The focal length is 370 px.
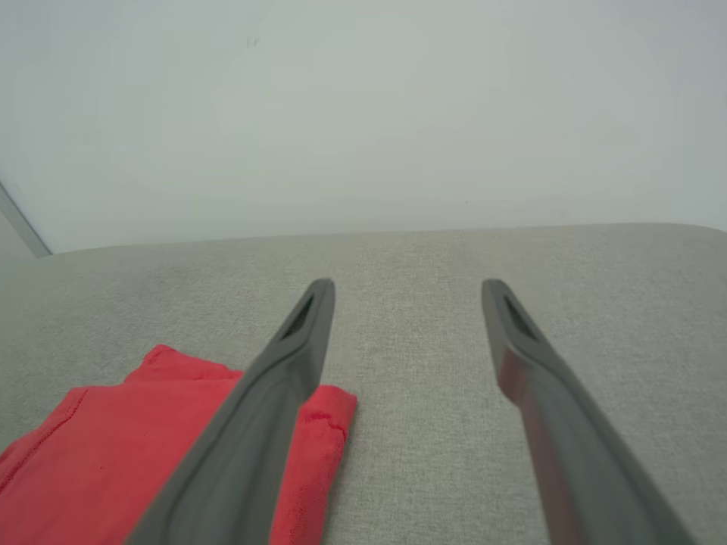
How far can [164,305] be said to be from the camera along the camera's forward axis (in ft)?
1.427

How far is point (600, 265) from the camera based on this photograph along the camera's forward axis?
0.370m

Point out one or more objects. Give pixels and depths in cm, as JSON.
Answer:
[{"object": "garment", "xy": [139, 446], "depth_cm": 26.0}]

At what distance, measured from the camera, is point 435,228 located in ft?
2.203

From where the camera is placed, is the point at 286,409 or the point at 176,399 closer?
the point at 286,409

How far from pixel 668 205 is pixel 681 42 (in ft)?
0.811

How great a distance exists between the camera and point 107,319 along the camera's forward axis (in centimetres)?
43.0

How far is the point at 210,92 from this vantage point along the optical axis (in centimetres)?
62.1

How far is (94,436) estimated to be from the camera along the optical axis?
10.64 inches

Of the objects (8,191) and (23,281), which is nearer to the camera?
(23,281)

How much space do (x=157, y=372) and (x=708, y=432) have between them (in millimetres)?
413

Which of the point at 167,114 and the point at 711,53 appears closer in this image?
the point at 711,53

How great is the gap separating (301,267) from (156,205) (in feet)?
1.597

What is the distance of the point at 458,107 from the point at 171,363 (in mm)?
501

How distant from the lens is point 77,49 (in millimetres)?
626

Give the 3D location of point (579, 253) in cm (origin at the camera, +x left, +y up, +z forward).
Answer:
(-24.4, 2.2, 39.3)

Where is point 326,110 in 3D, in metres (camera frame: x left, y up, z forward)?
(0.059, 0.259, 0.596)

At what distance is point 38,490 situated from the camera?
0.777ft
